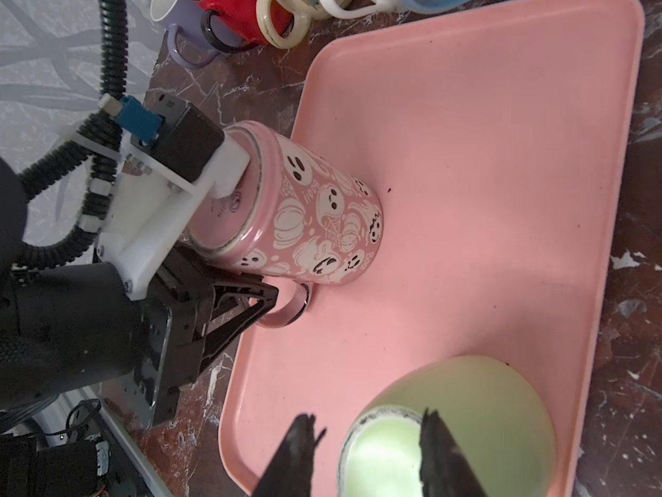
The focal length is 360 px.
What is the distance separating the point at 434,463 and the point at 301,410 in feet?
0.809

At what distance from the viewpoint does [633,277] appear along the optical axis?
0.179 m

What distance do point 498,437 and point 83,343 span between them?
0.184m

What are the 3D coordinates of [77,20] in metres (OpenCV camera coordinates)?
(-0.420, -0.359, 0.620)

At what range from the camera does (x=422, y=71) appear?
28.0 cm

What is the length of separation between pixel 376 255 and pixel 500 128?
12.4 cm

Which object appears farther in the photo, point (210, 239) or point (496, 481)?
point (210, 239)

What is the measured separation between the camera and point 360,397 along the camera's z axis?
0.889 feet

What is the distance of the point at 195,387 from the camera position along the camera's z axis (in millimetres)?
404

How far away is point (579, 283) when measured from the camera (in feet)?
0.628

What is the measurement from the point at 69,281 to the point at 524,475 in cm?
21.6

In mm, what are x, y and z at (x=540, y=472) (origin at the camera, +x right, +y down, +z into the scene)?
(95, 94, 160)

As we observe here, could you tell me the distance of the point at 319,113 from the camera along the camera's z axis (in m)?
0.351

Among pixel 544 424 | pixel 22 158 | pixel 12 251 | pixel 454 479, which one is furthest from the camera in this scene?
pixel 22 158

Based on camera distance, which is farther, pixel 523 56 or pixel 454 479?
pixel 523 56

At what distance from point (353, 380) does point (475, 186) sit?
161 millimetres

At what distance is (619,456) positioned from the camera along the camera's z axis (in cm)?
17.4

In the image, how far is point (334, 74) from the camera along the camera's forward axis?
0.345 m

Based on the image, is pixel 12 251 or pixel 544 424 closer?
pixel 12 251

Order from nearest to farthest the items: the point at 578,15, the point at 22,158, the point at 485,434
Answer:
the point at 485,434 < the point at 578,15 < the point at 22,158

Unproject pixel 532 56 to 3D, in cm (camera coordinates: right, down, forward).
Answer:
(13.7, -12.2, 22.5)

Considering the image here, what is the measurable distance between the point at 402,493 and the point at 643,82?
0.776 feet

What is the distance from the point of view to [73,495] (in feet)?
1.443
